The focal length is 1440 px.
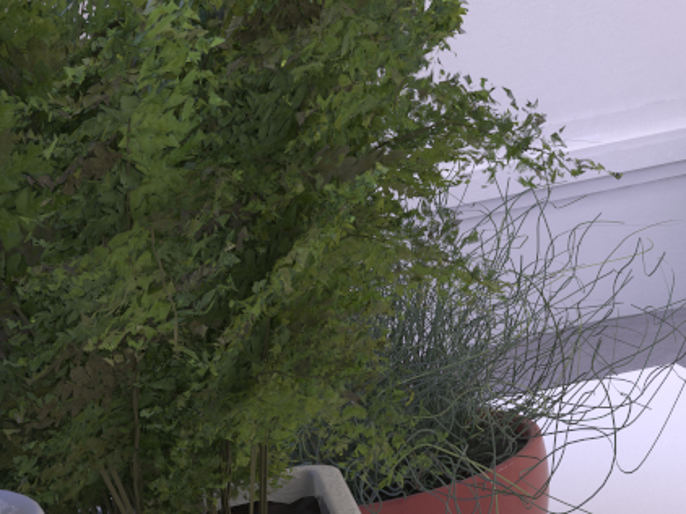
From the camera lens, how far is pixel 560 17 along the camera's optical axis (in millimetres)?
2545

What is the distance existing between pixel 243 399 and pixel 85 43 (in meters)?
0.15

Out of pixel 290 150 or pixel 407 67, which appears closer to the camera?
pixel 407 67

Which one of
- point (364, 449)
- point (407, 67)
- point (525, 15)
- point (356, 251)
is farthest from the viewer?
point (525, 15)

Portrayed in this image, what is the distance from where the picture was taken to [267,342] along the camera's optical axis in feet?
1.81

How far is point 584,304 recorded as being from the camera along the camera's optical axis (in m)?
2.60

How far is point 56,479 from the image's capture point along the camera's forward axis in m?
0.56

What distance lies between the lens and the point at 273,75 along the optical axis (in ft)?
1.57

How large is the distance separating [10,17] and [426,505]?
0.42 m

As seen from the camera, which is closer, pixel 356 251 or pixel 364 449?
pixel 364 449

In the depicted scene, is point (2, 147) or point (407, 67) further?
point (2, 147)

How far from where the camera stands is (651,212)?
2.60 metres

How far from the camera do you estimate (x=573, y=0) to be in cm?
254

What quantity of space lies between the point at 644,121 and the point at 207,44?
223 cm

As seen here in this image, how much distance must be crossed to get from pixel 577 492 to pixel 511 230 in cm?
143

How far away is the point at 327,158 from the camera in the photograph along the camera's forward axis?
1.61 feet

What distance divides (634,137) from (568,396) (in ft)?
3.83

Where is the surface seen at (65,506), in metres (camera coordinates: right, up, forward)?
(-0.12, -0.10, 0.60)

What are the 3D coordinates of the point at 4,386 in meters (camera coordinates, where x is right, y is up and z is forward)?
(-0.13, -0.05, 0.56)

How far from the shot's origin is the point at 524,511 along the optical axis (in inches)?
35.6

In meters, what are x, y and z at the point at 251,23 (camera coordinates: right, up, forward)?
(-0.03, 0.07, 0.46)

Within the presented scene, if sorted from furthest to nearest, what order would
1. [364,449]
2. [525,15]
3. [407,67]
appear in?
1. [525,15]
2. [364,449]
3. [407,67]

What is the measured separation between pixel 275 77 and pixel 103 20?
0.19 m
